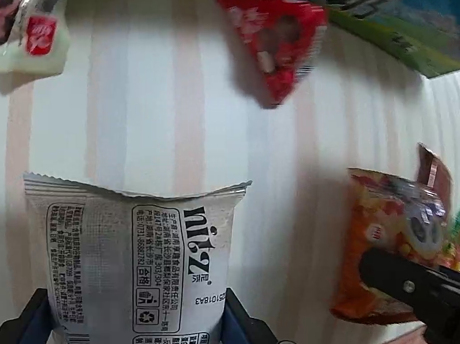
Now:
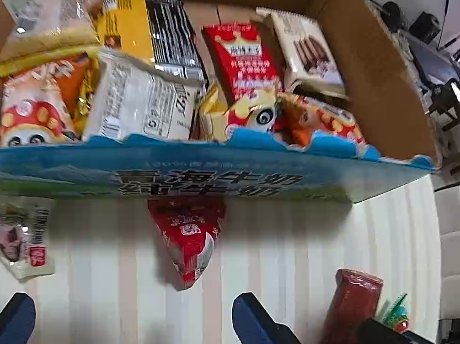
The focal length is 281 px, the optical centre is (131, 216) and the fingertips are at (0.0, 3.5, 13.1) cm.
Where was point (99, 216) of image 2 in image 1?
out of view
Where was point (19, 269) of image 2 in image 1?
[6, 56]
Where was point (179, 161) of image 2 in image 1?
out of view
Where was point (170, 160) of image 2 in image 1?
out of view
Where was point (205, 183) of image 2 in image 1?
out of view
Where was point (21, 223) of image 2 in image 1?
out of view
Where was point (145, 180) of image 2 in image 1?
out of view
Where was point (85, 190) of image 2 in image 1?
out of view
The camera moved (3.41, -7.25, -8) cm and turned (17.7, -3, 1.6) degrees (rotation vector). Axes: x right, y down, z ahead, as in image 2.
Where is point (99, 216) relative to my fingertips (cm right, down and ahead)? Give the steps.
Same point in image 1: out of view, so can't triangulate
Depth by eye ≈ 21.9 cm
Right of the camera = (x - centre x) × depth / focal length = (99 - 131) × 21.9 / 281 = -2.5 cm
Down from the camera = (y - centre y) × depth / focal length = (216 - 216) × 21.9 / 281 = 0.0 cm
From the fingertips = (right, down, depth) - fingertips = (-2.5, 0.0, 21.9) - (0.0, 3.5, 13.1) = (-2.5, -3.5, 8.8) cm
Is that point where the fingertips would close? no
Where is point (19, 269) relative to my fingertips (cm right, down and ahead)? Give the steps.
Same point in image 1: (6, 56)
Lens distortion: too large to triangulate
Depth by eye ≈ 20.4 cm
Right of the camera ≈ -8.7 cm
Down from the camera ≈ 4.1 cm
From the fingertips = (right, down, depth) - fingertips = (-8.7, 4.1, 20.4) - (0.0, 3.5, 13.1) = (-8.7, 0.6, 7.3) cm
Is that point where the fingertips would close? no
